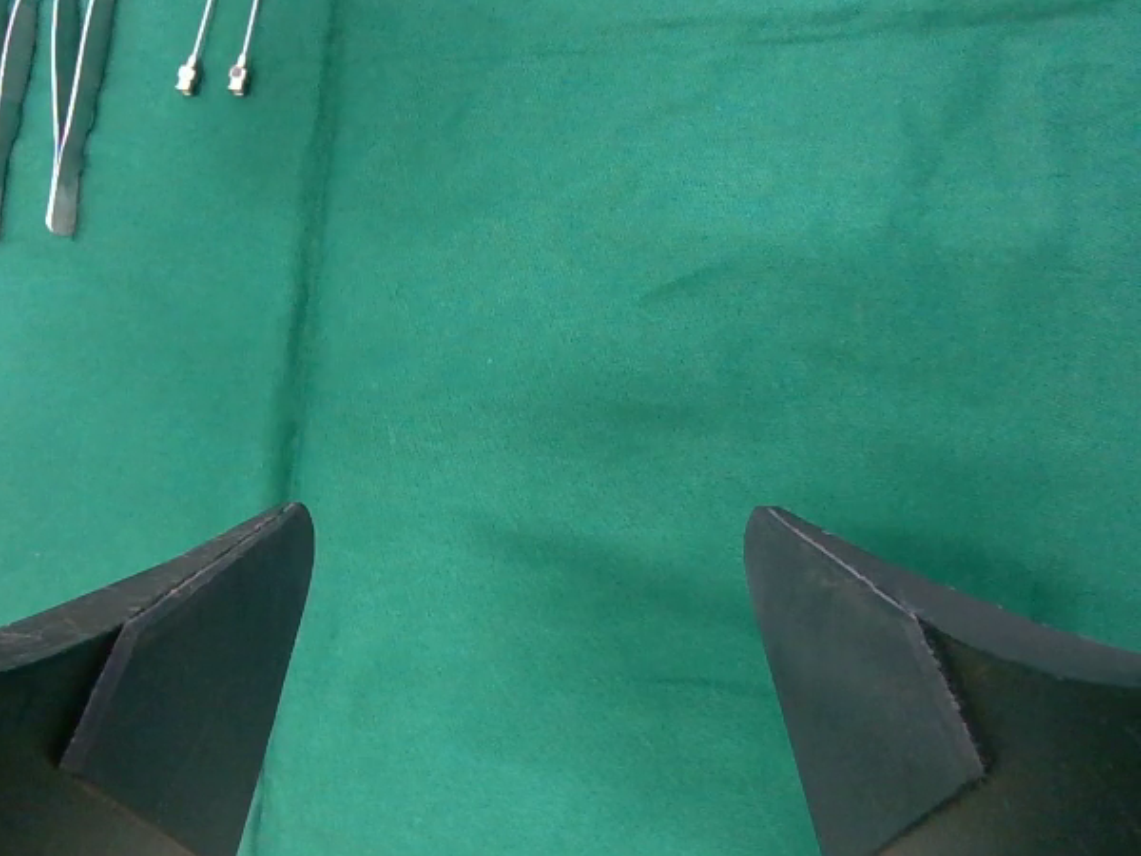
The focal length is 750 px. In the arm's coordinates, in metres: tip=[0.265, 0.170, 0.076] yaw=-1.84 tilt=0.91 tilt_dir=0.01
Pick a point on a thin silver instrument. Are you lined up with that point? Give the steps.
Thin silver instrument: at (10, 29)
Where the gripper would land if lowered vertically: (602, 477)
Error right in the image ~ -0.234 m
Error up in the image ~ 0.167 m
Image right, in the arm's axes = (cos(yaw), sin(yaw)) = (cos(-1.84), sin(-1.84)) = (-0.266, -0.964)
Image up, in the arm's axes = (-sin(yaw), cos(yaw)) = (0.964, -0.266)
Move = error right * image right + error up * image up = -0.234 * (-0.266, -0.964) + 0.167 * (0.964, -0.266) = (0.223, 0.181) m
Goal = tip + move = (0.265, 0.170) + (0.223, 0.181) = (0.488, 0.351) m
Distance to move = sqrt(0.223**2 + 0.181**2) = 0.287 m
Lined up (within 0.02 m)? 0.287 >= 0.02, so no
